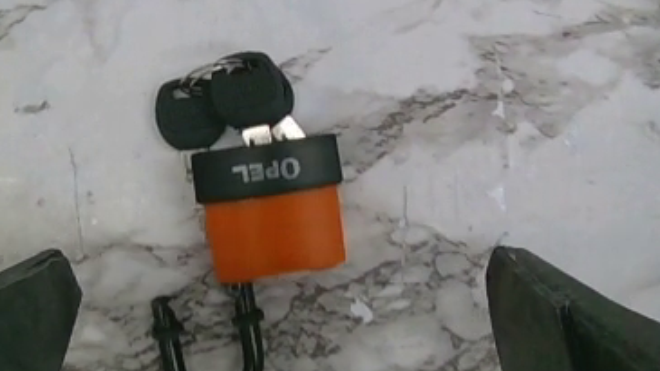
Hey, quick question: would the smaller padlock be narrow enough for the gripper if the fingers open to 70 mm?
yep
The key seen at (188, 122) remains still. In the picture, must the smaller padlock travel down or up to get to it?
up
